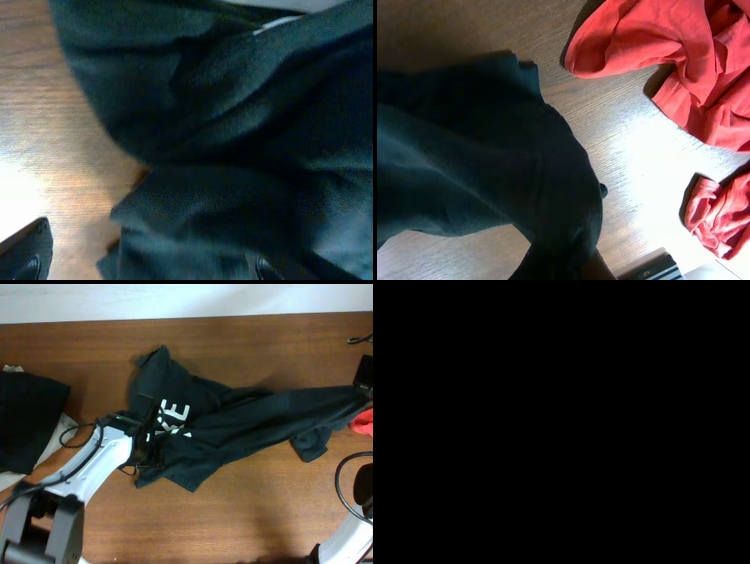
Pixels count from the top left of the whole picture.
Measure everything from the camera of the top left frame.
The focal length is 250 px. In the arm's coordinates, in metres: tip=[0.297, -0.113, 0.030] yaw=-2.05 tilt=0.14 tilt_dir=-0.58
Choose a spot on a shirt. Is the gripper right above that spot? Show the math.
Shirt: pixel (227, 155)
Going straight down, the gripper lands at: (147, 190)
Gap right in the picture ~ 0.039 m
Gap up in the picture ~ 0.016 m
Picture right, in the arm's axes = (cos(yaw), sin(yaw)) = (cos(-2.05), sin(-2.05)) = (-0.461, -0.887)
Picture up, in the arm's axes = (-sin(yaw), cos(yaw)) = (0.887, -0.461)
Move = gap right * picture right + gap up * picture up = 0.039 * (-0.461, -0.887) + 0.016 * (0.887, -0.461) = (-0.004, -0.042) m
New position = tip + move = (0.297, -0.113) + (-0.004, -0.042) = (0.293, -0.155) m
Length of the move = sqrt((-0.004)**2 + (-0.042)**2) = 0.042 m
Lined up (within 0.02 m)? 0.042 >= 0.02, so no
